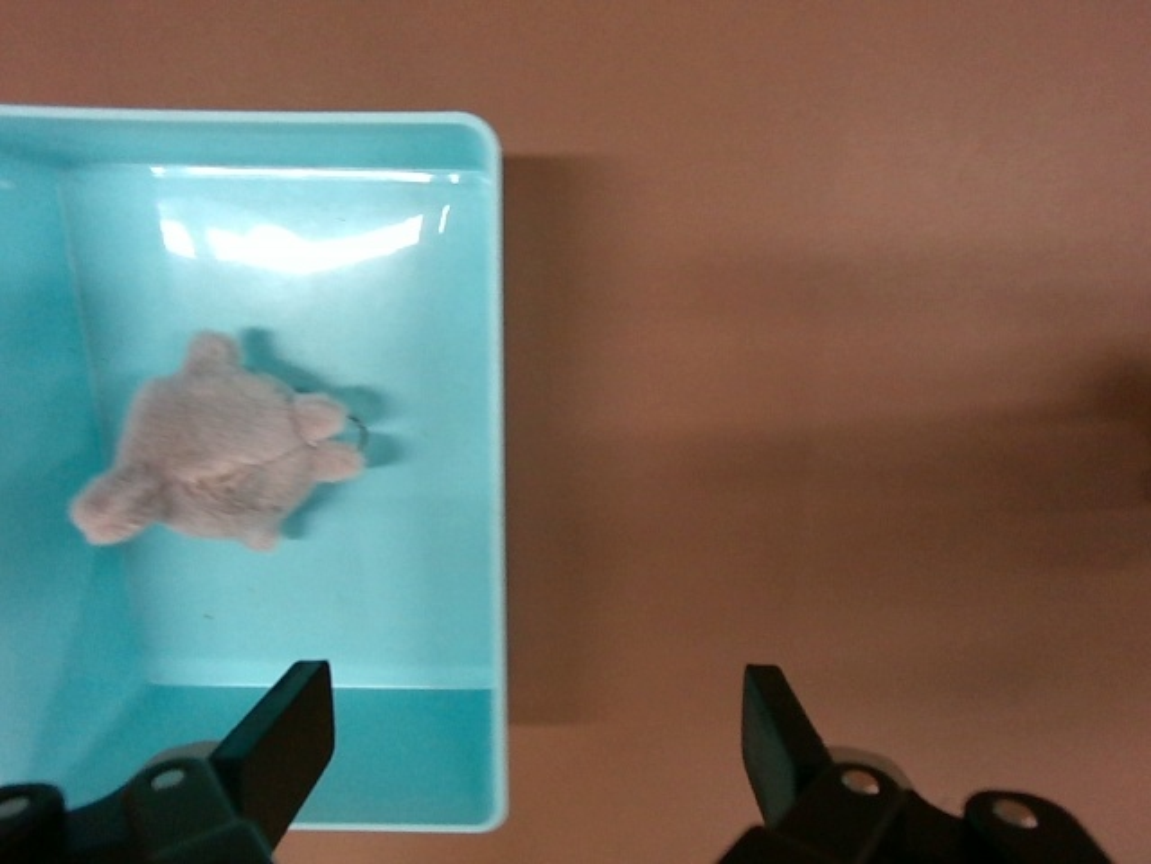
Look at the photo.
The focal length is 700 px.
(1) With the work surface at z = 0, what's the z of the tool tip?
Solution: The drop is 23.0 cm.
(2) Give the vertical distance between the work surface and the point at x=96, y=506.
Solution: It's 9.0 cm up.
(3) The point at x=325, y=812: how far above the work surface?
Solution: Its height is 9.2 cm.
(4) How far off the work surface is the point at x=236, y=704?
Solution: It's 1.5 cm up.
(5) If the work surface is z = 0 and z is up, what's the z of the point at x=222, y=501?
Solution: It's 6.7 cm up.
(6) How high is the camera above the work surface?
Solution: The camera is at 37.2 cm.
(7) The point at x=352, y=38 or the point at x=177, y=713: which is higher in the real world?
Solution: The point at x=177, y=713 is higher.
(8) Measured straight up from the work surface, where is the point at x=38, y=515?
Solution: It's 4.7 cm up.
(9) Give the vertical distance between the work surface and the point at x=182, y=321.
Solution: It's 0.0 cm up.
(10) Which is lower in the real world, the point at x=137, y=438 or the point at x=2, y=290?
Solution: It's the point at x=2, y=290.
